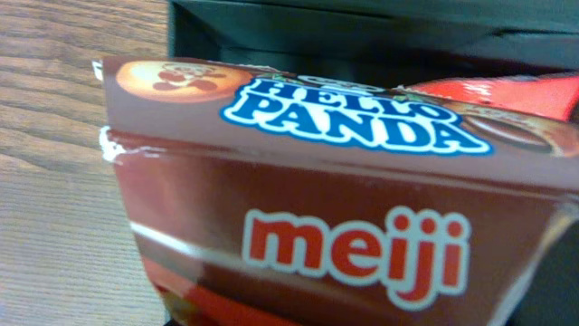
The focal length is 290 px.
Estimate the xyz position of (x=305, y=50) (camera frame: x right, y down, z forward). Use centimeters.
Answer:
(0.7, -6.3, 16.2)

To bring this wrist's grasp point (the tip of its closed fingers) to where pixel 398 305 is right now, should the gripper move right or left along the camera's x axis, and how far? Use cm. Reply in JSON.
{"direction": "right", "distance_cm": 1.9}

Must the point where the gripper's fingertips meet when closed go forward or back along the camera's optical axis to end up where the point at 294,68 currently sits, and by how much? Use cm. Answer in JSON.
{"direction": "forward", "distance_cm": 8.2}

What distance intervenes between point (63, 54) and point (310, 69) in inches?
5.91

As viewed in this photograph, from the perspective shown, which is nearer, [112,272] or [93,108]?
[93,108]

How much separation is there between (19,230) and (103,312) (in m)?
0.08

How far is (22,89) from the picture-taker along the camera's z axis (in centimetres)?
18.0

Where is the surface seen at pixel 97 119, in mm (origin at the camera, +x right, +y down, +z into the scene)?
(-123, -28, 184)

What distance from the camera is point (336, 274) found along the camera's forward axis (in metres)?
0.05

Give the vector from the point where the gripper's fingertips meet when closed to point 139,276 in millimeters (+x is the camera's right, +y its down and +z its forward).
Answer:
(-107, 46, 111)

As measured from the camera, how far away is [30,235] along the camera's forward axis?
199 mm

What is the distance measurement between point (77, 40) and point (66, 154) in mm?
72

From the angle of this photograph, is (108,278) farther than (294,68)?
Yes

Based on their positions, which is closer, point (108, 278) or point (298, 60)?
point (298, 60)

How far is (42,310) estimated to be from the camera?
210 mm

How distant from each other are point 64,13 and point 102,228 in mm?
136

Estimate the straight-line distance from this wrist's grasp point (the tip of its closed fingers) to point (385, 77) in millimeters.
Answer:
133

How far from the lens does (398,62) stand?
0.558ft

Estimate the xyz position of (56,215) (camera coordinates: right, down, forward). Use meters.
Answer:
(-0.159, 0.035, 0.196)

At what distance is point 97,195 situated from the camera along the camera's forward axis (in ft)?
0.64

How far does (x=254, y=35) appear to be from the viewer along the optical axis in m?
0.14

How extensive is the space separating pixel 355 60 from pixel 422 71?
0.135 feet

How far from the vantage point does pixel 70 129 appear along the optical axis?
18.5 centimetres

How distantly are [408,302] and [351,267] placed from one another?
0.037 ft

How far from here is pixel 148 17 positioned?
0.17 meters
